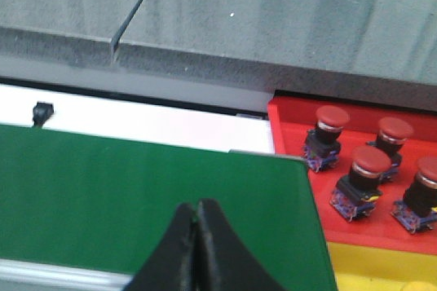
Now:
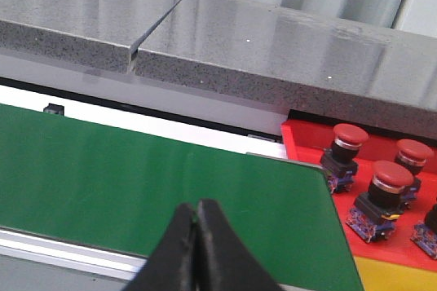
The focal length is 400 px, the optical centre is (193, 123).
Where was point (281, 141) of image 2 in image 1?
[268, 119]
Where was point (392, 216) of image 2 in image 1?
[371, 198]
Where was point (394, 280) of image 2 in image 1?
[371, 262]
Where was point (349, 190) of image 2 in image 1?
[333, 167]
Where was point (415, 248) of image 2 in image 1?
[395, 222]
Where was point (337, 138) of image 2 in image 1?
[319, 122]
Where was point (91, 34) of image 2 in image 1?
[71, 28]
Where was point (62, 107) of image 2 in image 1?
[50, 105]
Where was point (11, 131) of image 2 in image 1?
[1, 153]
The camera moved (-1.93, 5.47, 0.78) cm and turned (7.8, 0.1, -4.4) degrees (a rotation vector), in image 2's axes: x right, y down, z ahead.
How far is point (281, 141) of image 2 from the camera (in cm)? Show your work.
In image 1: (268, 119)
Lens distortion: small
With the camera's turn undone = (268, 119) rotated by (-7.8, -0.1, 4.4) degrees = (266, 179)
Disparity in y = 179 − 141 = 38 px
Pixels from centre = 179 − 123 = 56 px
Depth = (focal length × move down − pixels from centre × move ahead) ÷ disparity = (400 × 5.47 − 56 × 0.78) ÷ 38 = (2188 − 43.68) ÷ 38 = 2144.32 ÷ 38 = 56.4 cm
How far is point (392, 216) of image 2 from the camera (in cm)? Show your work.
In image 1: (371, 198)
Lens distortion: small
With the camera's turn undone = (371, 198) rotated by (-7.8, -0.1, 4.4) degrees = (368, 270)
Disparity in y = 270 − 216 = 54 px
Pixels from centre = 270 − 123 = 147 px
Depth = (focal length × move down − pixels from centre × move ahead) ÷ disparity = (400 × 5.47 − 147 × 0.78) ÷ 54 = (2188 − 114.66) ÷ 54 = 2073.34 ÷ 54 = 38.4 cm
